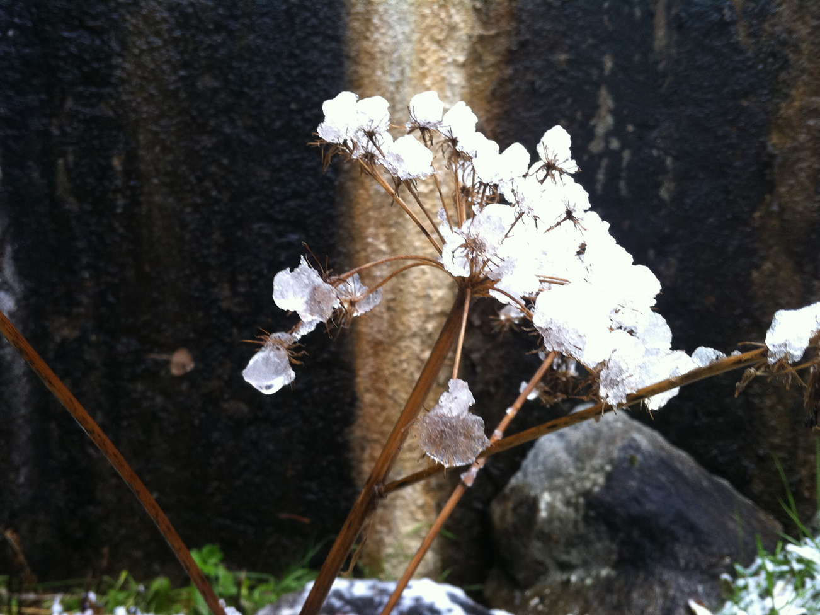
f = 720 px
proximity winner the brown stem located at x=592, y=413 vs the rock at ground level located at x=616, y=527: brown stem
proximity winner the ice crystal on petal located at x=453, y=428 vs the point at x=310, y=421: ice crystal on petal located at x=453, y=428
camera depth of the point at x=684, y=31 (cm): 87.7
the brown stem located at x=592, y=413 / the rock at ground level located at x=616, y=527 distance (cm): 61.2
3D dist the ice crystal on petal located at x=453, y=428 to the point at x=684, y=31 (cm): 81.1
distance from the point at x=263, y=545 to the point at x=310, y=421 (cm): 18.4
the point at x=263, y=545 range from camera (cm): 97.3
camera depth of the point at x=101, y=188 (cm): 88.2
